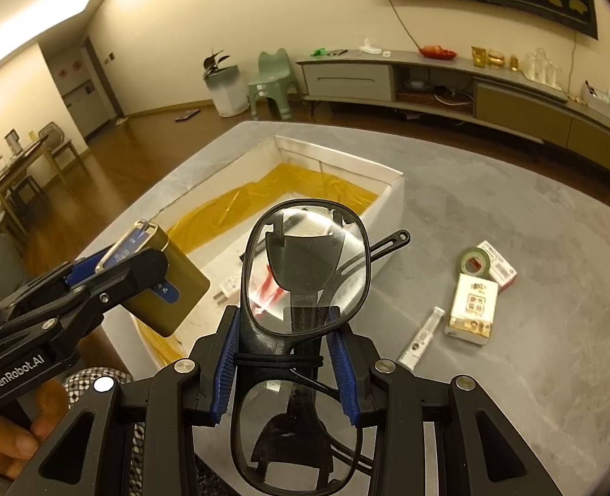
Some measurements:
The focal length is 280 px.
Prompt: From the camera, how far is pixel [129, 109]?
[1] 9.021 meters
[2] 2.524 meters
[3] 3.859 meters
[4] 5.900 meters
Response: [3]

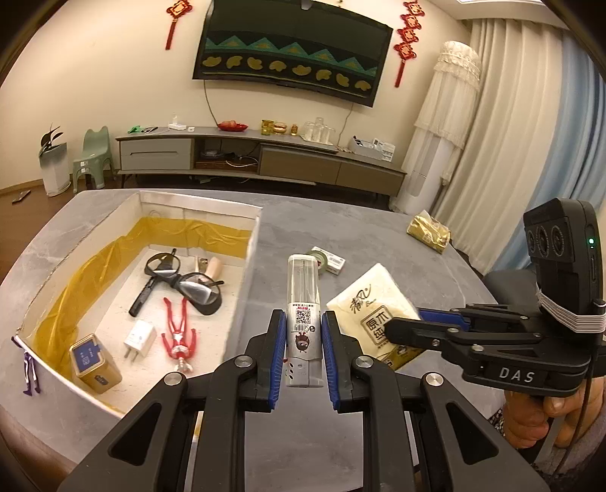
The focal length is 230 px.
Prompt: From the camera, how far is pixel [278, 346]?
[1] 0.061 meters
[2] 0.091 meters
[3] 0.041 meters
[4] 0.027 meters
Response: [2]

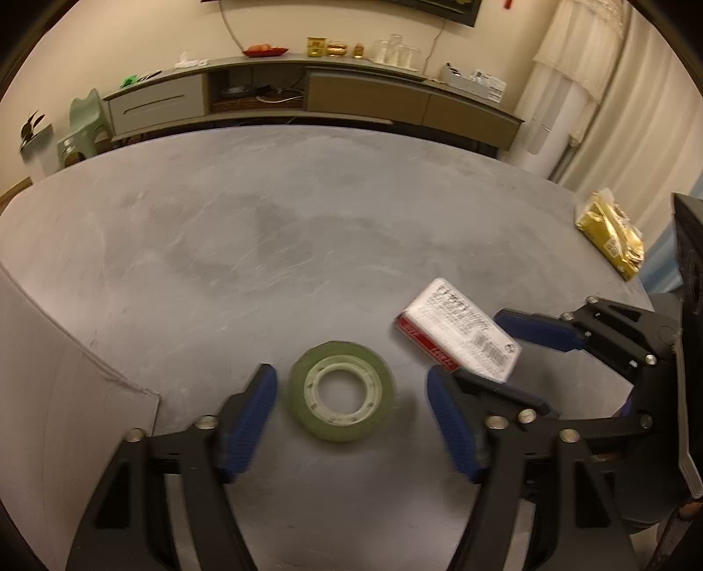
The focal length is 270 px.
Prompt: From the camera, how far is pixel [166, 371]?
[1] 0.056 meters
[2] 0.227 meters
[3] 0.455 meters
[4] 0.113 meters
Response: [4]

